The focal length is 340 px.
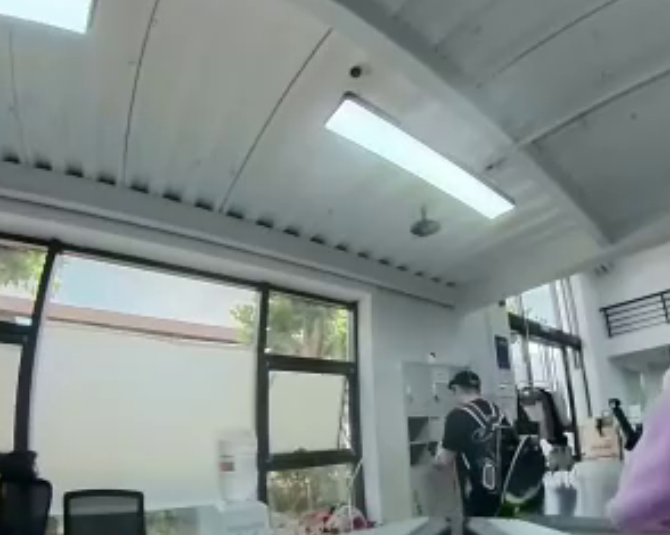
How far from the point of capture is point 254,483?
2.052 m

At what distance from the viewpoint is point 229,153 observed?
230.7cm

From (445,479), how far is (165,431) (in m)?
2.307

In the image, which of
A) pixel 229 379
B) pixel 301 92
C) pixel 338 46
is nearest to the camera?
pixel 338 46

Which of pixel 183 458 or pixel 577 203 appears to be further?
pixel 183 458

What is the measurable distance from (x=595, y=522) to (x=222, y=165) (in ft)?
13.442

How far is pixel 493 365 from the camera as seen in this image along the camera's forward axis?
394.2cm

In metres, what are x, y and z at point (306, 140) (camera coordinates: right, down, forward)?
(-0.191, -0.773, 2.171)

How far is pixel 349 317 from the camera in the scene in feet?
11.844

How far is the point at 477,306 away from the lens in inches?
144.40

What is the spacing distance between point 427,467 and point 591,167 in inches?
106.18

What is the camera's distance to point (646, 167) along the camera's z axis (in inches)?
71.57

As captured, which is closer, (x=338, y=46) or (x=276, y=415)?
(x=338, y=46)

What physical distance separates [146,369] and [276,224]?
1.523 meters

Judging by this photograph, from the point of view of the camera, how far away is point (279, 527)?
7.533 feet

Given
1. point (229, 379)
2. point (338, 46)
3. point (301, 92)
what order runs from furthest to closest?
point (229, 379), point (301, 92), point (338, 46)

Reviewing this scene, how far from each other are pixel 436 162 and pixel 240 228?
5.765 ft

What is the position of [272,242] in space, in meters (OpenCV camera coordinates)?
(-0.523, -0.212, 3.025)

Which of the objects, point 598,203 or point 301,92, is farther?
point 598,203

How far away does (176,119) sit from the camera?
205.4cm

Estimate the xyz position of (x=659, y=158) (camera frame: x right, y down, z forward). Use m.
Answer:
(2.126, -0.922, 1.707)

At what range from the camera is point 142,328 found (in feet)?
8.878

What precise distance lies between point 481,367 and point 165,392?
11.086 feet
